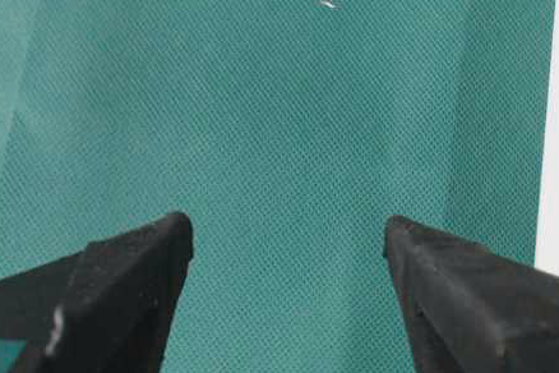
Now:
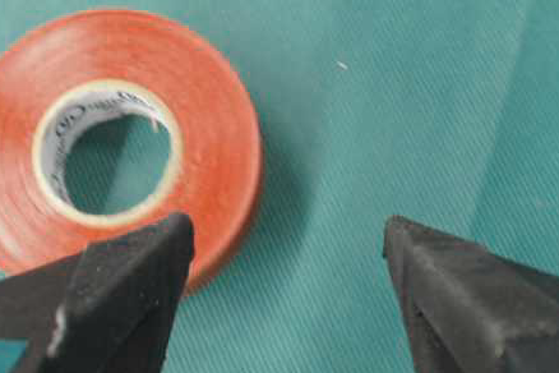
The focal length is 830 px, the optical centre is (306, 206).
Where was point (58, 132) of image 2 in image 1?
out of view
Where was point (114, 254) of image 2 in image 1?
on the gripper
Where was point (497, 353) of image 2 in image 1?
on the gripper
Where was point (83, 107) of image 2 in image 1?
out of view
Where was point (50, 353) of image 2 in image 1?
on the gripper
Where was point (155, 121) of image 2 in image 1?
out of view
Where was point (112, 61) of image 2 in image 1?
out of view
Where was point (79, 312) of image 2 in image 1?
on the gripper
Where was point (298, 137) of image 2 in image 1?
out of view
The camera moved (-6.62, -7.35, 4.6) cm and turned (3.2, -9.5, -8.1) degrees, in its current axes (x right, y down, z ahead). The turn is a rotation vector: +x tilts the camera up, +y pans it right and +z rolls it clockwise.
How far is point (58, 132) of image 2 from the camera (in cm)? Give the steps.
In image 1: out of view, so can't triangulate
Depth by eye ~ 20.3 cm
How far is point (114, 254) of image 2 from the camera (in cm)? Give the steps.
In image 1: it moves with the camera, so can't triangulate
Depth by eye ~ 12.2 cm
